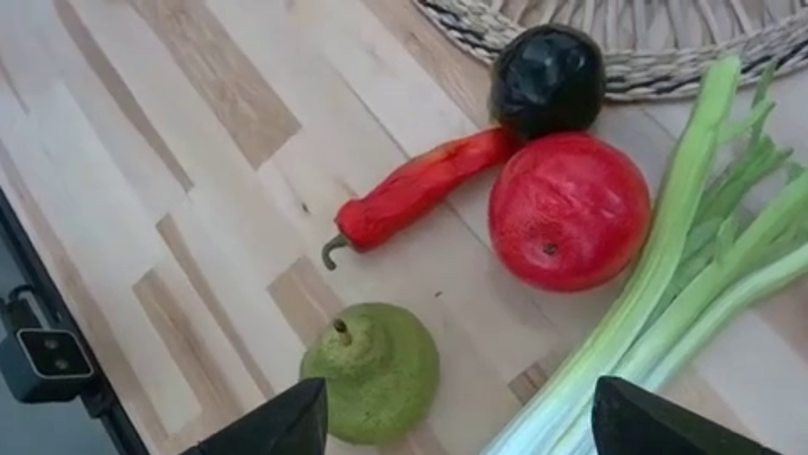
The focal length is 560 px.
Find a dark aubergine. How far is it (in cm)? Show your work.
Position in the image: (546, 95)
Endpoints: (492, 82), (604, 82)
Size in pixels = 604 - 492 = 112 px
Real size: about 5.9 cm
Distance = focal length * real size / size in pixels = 560 * 5.9 / 112 = 29.5 cm
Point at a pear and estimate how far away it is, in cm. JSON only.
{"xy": [374, 356], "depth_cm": 26.8}
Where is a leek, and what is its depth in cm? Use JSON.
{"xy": [715, 264], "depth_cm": 27.1}
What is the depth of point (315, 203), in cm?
37.9
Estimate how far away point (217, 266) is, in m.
0.40
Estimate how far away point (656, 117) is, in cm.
32.2
